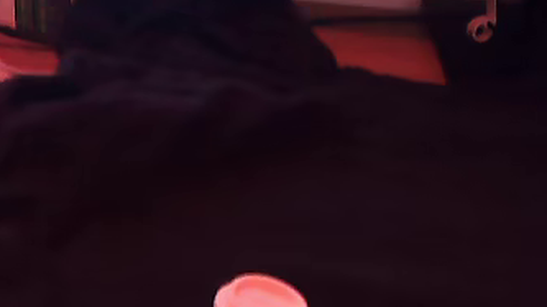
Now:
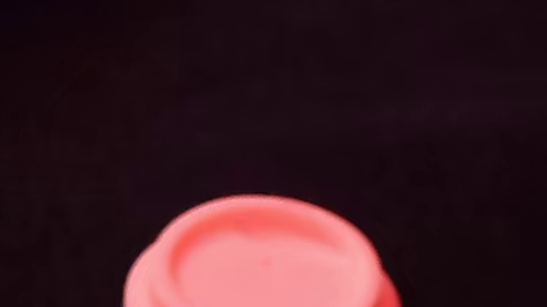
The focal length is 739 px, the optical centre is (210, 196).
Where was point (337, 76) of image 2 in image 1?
[330, 236]
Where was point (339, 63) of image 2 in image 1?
[333, 230]
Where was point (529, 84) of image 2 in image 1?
[425, 266]
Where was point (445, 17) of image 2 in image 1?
[397, 221]
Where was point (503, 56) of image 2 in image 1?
[418, 249]
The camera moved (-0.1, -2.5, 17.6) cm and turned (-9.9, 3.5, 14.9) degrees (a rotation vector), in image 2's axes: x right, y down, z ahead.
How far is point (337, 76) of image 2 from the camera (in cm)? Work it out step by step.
Match in image 1: (330, 236)
Lens distortion: small
Without the rotation = (330, 236) rotated by (9.9, -3.5, -14.9) degrees = (275, 83)
Disparity in x = 275 - 337 = -62 px
Pixels from centre = 275 - 210 = 65 px
Depth = (focal length * move right - pixels from centre * move ahead) / disparity = (739 * (-0.1) - 65 * 17.6) / (-62) = (-73.9 - 1144) / (-62) = -1217.9 / (-62) = 19.6 cm
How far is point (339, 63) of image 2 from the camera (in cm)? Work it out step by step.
Match in image 1: (333, 230)
Lens distortion: small
Without the rotation = (333, 230) rotated by (9.9, -3.5, -14.9) degrees = (276, 76)
Disparity in x = 276 - 339 = -63 px
Pixels from centre = 276 - 210 = 66 px
Depth = (focal length * move right - pixels from centre * move ahead) / disparity = (739 * (-0.1) - 66 * 17.6) / (-63) = (-73.9 - 1161.6) / (-63) = -1235.5 / (-63) = 19.6 cm
